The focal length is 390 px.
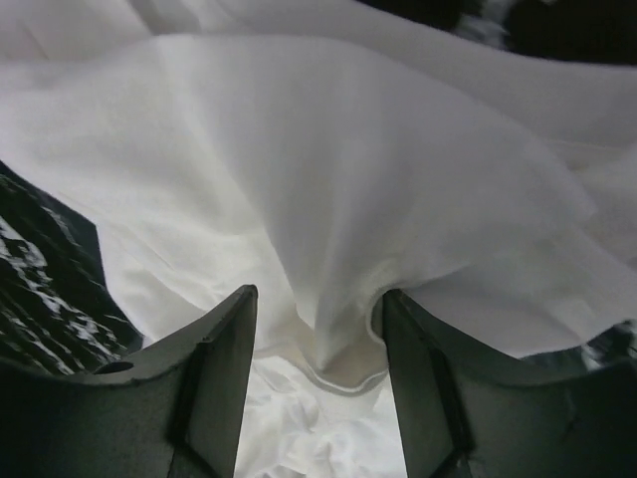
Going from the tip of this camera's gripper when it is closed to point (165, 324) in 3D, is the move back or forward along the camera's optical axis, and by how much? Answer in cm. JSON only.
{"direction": "forward", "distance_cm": 5.9}

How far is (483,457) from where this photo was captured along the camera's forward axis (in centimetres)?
6.3

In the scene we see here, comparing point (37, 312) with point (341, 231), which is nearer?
point (341, 231)

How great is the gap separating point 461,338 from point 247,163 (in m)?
0.090

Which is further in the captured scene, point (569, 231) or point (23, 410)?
point (569, 231)

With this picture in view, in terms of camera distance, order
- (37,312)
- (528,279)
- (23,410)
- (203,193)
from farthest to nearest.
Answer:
(37,312) → (203,193) → (528,279) → (23,410)

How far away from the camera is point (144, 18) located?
12.8 centimetres

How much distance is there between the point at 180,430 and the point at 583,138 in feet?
0.383

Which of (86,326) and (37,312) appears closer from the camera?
(86,326)

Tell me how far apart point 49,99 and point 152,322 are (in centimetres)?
11.6

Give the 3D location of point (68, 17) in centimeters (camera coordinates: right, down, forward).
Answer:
(-9.2, -8.2, 13.9)

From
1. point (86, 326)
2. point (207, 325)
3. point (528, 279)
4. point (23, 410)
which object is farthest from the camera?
point (86, 326)

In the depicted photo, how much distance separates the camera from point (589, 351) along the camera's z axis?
0.132 metres

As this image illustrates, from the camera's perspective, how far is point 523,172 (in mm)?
107

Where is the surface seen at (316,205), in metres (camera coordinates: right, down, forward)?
(-0.002, -0.013, 0.132)

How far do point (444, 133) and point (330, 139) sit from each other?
3.3cm

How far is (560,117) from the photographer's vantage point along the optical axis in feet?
0.329

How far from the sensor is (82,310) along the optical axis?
28.1cm

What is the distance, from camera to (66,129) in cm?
15.8

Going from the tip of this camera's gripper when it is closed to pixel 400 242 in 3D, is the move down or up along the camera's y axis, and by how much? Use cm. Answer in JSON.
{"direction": "up", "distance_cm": 2.0}

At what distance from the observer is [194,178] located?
15.0 cm

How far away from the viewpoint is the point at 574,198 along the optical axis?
0.346 ft

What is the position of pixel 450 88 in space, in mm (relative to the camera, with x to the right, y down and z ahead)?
(35, -42, 105)

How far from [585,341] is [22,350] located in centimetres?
47.6

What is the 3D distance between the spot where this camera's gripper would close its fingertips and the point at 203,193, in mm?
59

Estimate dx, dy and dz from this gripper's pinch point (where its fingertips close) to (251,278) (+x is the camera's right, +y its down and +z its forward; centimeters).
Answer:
(-2.9, -0.4, 1.9)

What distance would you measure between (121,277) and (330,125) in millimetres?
148
